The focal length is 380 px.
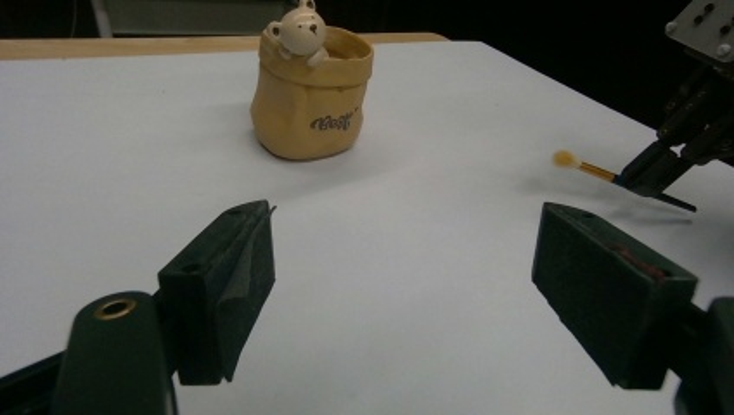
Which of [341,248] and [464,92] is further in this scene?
[464,92]

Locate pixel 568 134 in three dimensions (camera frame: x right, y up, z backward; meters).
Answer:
(0.231, 0.085, -0.430)

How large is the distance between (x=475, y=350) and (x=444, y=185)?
139 mm

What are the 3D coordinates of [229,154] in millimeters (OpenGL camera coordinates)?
(-99, 38, -268)

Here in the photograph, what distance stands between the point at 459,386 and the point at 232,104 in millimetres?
277

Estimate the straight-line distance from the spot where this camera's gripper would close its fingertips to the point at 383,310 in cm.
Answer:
9.5

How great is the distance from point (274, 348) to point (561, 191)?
0.915 ft

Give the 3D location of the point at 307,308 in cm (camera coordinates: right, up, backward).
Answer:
(-3.0, -5.0, -18.7)

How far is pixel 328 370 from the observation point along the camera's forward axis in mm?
165

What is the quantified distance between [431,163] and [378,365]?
0.621ft

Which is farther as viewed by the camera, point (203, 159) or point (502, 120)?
point (502, 120)

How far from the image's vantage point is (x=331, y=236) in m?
0.229

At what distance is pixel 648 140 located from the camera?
0.466 metres

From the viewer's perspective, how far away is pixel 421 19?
1.295 m

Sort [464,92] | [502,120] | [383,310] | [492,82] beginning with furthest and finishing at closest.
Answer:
[492,82], [464,92], [502,120], [383,310]

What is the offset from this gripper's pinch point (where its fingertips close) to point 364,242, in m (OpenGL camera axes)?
(-0.012, -0.014, -0.117)

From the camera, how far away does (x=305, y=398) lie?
155 millimetres

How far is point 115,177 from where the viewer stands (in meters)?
0.227

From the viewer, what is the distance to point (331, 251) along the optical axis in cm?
21.9

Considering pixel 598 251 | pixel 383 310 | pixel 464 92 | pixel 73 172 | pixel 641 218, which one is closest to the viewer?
pixel 598 251

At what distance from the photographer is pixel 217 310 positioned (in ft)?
0.224

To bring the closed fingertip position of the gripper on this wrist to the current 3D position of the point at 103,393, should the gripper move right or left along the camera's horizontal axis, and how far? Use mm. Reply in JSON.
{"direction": "left", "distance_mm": 43}

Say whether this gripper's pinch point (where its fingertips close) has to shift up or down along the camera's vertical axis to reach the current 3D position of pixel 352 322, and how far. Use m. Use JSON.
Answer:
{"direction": "down", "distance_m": 0.050}

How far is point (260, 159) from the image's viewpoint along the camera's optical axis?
0.271 metres

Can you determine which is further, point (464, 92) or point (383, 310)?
point (464, 92)

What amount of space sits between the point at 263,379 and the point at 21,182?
18.1 cm

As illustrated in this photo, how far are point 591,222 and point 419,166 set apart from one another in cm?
22.8
